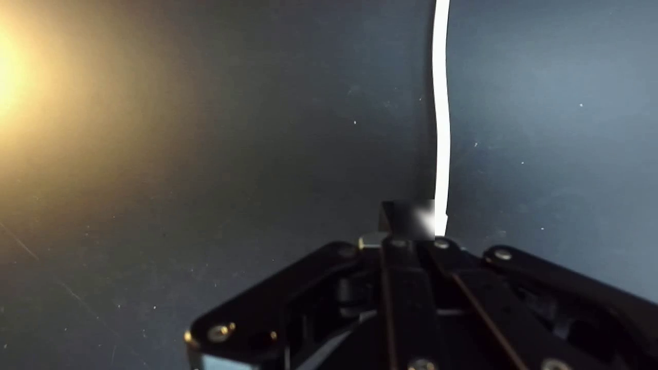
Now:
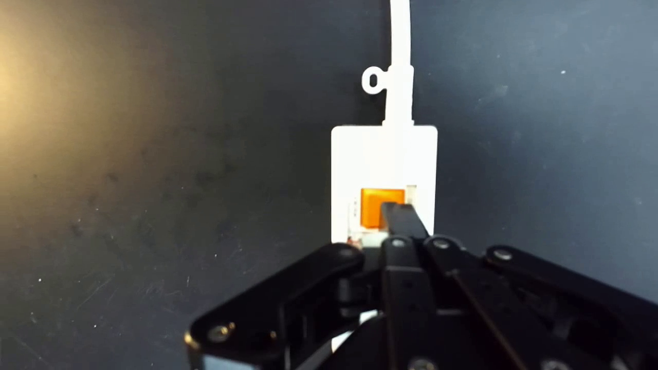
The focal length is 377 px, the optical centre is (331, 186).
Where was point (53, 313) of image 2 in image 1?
[160, 332]
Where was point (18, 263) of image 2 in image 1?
[139, 293]
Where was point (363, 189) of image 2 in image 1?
hidden
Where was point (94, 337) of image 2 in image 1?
hidden
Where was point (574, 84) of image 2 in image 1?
[550, 235]
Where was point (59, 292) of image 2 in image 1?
[168, 318]
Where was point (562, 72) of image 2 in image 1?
[542, 226]
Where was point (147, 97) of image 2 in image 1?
[257, 195]
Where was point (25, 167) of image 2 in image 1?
[157, 227]
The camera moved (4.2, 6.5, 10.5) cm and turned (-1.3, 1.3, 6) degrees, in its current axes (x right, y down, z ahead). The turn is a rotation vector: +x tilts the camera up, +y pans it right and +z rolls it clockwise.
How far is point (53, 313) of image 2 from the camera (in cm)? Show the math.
Match in image 1: (160, 332)
Lens distortion: small
Without the rotation = (160, 332) rotated by (1.3, -1.3, -6) degrees = (167, 341)
Shift in x = 167 − 53 = 114 px
Pixels from centre = 167 − 331 = -164 px
Depth = (focal length × move right − pixels from centre × move ahead) ÷ shift = (377 × 4.2 − (-164) × 10.5) ÷ 114 = (1583.4 − (-1722)) ÷ 114 = 3305.4 ÷ 114 = 29.0 cm
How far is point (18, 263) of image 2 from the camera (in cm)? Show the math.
Match in image 1: (139, 293)
Lens distortion: small
Without the rotation = (139, 293) rotated by (1.3, -1.3, -6) degrees = (141, 305)
Shift in x = 141 − 18 = 123 px
Pixels from centre = 141 − 331 = -190 px
Depth = (focal length × move right − pixels from centre × move ahead) ÷ shift = (377 × 4.2 − (-190) × 10.5) ÷ 123 = (1583.4 − (-1995)) ÷ 123 = 3578.4 ÷ 123 = 29.1 cm
